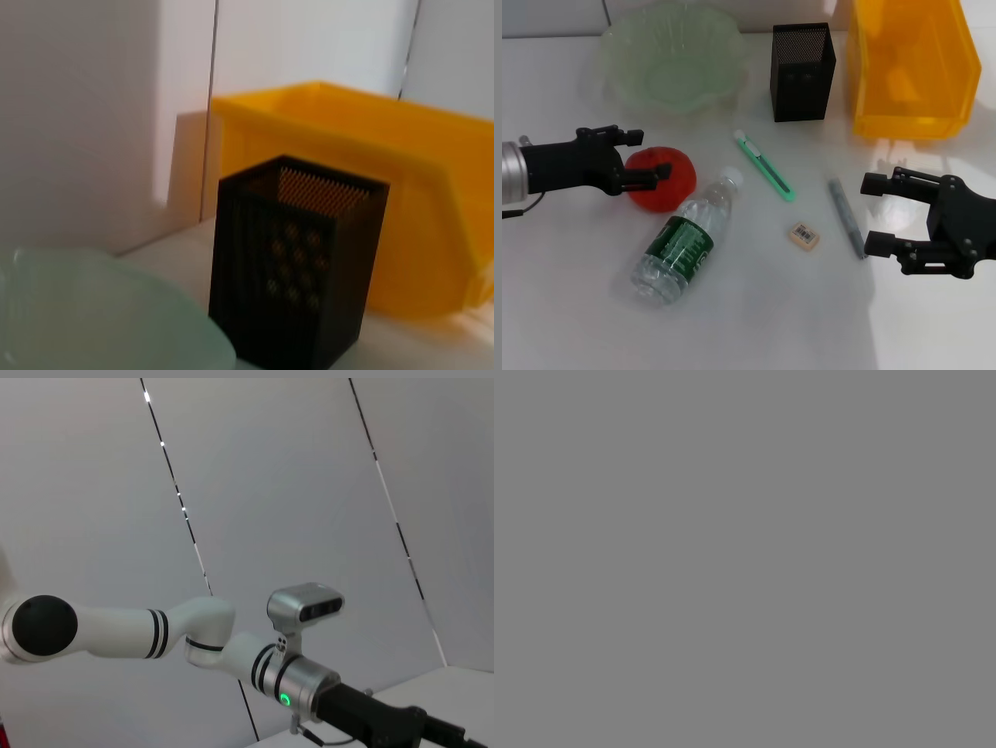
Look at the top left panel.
Grasp planning: width of the pen holder at <300, 268> (mm)? Just the number.
Answer:
97
How far away from the viewer does the bin at <427, 217> sit (mm)? Just the number.
Answer:
408
What distance separates the pen holder at <300, 268> from the camera (mm)? Just the number.
Answer:
350
